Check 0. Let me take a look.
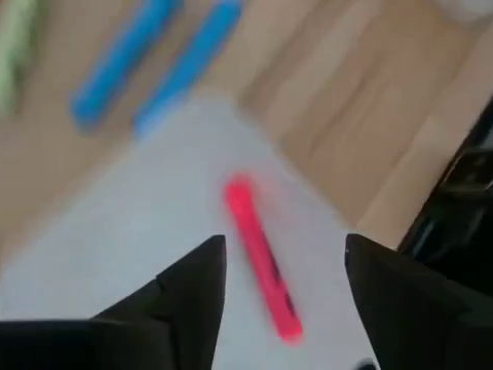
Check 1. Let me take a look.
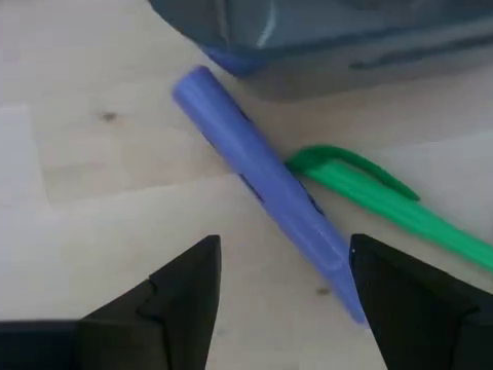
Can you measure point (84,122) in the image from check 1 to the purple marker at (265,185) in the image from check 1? 86 millimetres
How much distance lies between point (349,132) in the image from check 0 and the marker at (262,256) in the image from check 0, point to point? 129 millimetres
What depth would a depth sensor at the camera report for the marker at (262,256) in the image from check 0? 242 millimetres
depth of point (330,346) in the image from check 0 267 millimetres
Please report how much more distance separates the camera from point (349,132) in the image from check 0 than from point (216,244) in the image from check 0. 185 millimetres
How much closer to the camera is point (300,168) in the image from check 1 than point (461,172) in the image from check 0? 139 millimetres
